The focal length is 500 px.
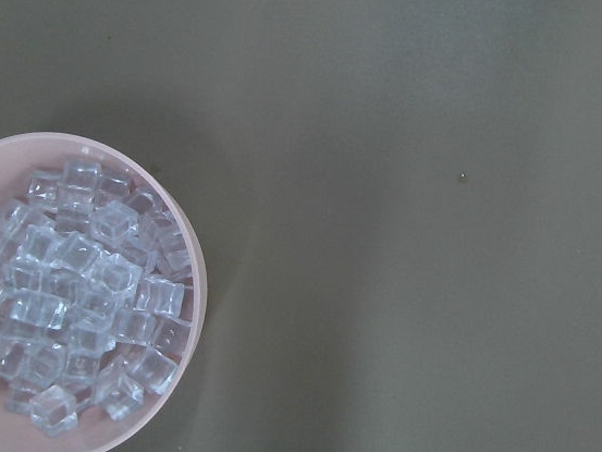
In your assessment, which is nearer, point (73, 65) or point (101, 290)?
point (101, 290)

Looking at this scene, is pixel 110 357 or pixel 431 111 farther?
pixel 431 111

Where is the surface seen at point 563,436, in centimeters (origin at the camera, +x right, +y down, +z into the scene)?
(18.8, 15.1, 35.4)

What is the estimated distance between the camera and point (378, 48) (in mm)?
382

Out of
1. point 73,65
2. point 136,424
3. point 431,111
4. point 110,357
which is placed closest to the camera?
point 136,424

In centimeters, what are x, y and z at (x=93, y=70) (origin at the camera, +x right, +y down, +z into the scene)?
(-16.8, -12.6, 41.3)

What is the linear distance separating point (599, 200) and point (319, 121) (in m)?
0.21

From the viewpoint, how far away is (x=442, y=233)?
14.60 inches

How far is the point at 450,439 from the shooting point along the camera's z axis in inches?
14.37

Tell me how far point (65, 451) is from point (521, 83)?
0.40 m

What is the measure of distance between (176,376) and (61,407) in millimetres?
102

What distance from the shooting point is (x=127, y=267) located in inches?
13.42

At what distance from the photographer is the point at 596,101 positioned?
1.178 ft

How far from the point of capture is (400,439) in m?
0.37

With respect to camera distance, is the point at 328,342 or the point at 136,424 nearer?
the point at 136,424

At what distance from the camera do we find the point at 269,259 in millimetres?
388

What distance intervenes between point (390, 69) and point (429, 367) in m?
0.23

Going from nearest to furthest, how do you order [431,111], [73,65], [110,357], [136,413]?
[136,413]
[110,357]
[431,111]
[73,65]

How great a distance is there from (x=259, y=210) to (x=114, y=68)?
0.17 metres

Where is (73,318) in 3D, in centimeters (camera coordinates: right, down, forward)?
(-14.9, 6.1, 33.7)

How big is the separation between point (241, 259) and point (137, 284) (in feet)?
0.27

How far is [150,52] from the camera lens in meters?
0.41

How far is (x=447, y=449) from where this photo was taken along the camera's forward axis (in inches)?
14.37
